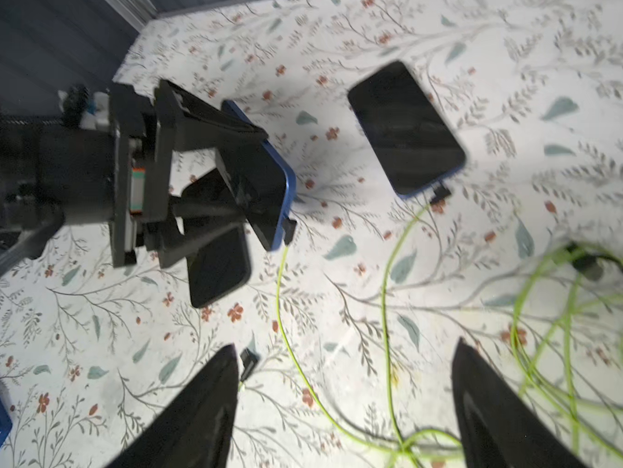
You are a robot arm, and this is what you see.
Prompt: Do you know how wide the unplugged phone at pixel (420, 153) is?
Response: 2.8 inches

